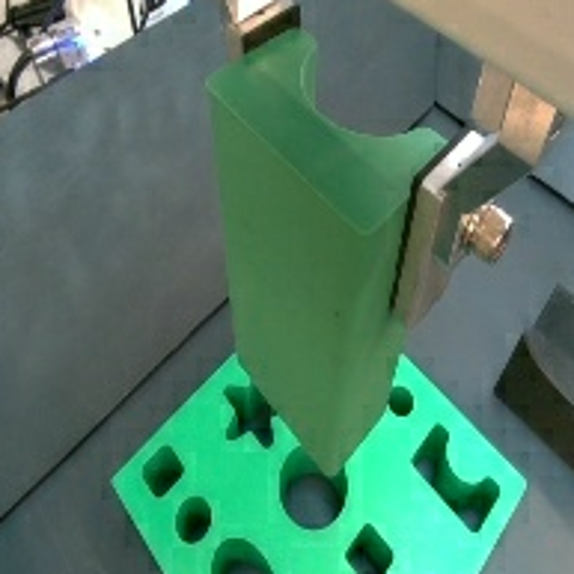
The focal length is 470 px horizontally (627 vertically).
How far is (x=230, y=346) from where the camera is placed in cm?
46.6

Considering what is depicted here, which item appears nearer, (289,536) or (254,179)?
(254,179)

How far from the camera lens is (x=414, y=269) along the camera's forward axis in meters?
0.117

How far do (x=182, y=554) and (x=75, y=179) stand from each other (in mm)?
215

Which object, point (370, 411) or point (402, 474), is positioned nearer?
point (370, 411)

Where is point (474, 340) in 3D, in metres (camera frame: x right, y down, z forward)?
(0.191, 0.041, 0.464)

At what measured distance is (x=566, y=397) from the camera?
37.0 centimetres

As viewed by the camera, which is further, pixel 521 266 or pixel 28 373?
pixel 521 266

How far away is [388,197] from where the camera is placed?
108 mm

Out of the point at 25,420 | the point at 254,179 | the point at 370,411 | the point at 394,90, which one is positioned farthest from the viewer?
the point at 394,90

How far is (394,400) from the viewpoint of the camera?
40.4cm

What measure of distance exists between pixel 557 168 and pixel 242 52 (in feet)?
1.755

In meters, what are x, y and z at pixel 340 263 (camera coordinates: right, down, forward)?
(0.013, -0.004, 0.113)

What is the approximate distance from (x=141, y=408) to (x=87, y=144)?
7.51 inches

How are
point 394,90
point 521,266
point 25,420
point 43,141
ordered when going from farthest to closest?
point 394,90, point 521,266, point 25,420, point 43,141

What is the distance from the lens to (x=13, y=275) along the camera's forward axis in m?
0.331

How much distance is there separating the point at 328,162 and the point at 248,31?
0.041 metres

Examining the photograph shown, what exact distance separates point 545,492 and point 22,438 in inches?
17.40

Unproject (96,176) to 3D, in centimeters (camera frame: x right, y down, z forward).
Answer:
(-14.0, -6.1, 35.1)

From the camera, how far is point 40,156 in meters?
0.319

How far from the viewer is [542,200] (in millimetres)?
554

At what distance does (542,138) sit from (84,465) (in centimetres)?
42.1

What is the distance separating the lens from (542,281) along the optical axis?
1.632 ft
